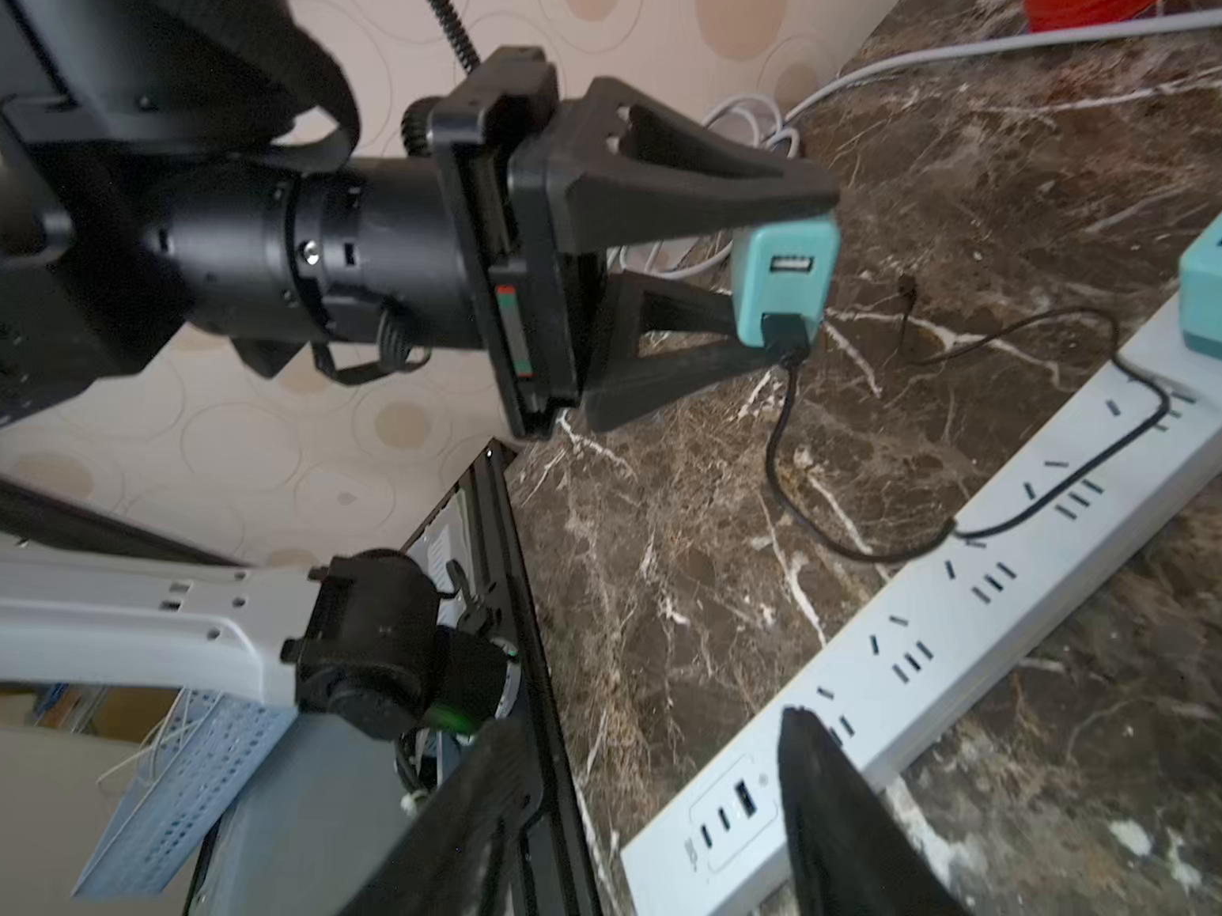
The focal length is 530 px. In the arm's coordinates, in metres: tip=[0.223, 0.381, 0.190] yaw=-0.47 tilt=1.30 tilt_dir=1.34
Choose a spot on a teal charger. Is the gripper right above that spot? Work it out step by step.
Teal charger: pixel (785, 254)
Going straight down, the gripper lands at: (962, 859)
Gap right in the picture ≈ 0.045 m (as if seen from straight overhead; perspective puts the point's pixel left of the landing spot)
Gap up in the picture ≈ 0.114 m
Picture right, in the arm's axes = (cos(yaw), sin(yaw)) = (cos(-0.47), sin(-0.47)) = (0.892, -0.453)
Picture up, in the arm's axes = (-sin(yaw), cos(yaw)) = (0.453, 0.892)
Move = gap right × picture right + gap up × picture up = 0.045 × (0.892, -0.453) + 0.114 × (0.453, 0.892) = (0.092, 0.081) m
Goal = tip + move = (0.223, 0.381) + (0.092, 0.081) = (0.315, 0.462) m
Length of the move = √(0.092² + 0.081²) = 0.123 m
Lined up (within 0.02 m)? 0.123 ≥ 0.02, so no
